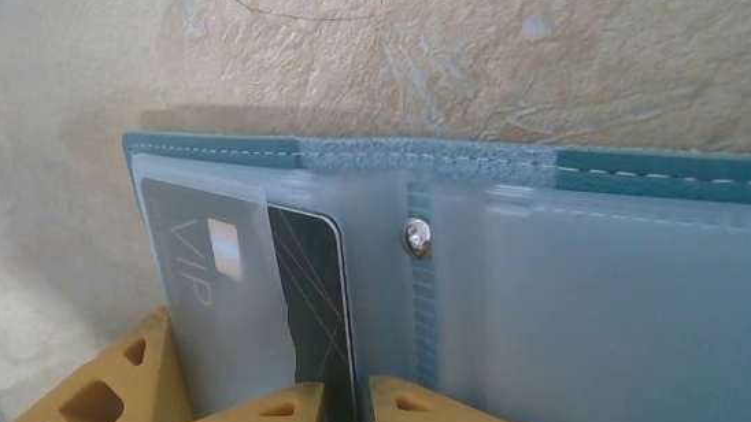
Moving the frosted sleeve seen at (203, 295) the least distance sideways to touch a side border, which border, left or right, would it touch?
left

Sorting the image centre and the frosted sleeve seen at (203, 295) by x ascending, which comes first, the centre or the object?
the object

